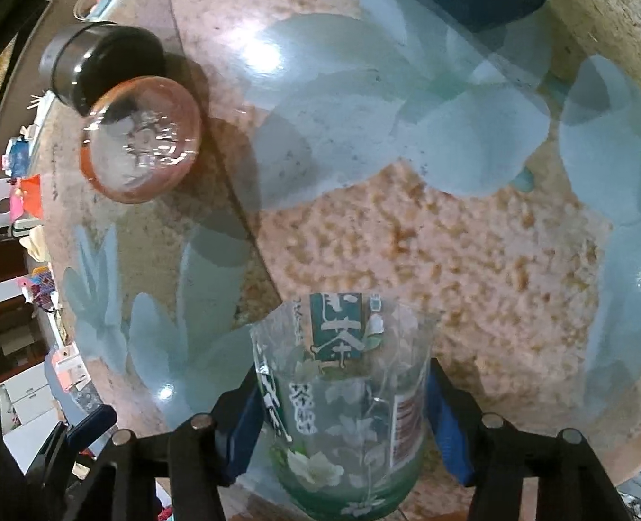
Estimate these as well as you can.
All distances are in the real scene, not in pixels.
* **measured distance the spot at pixel [384, 232] to the spot at pixel [470, 287]:** 44mm
* **measured distance the spot at pixel [517, 224] to the spot at pixel [204, 176]:** 158mm
* **measured distance the spot at pixel [492, 85] to the spot at pixel [538, 378]:** 139mm
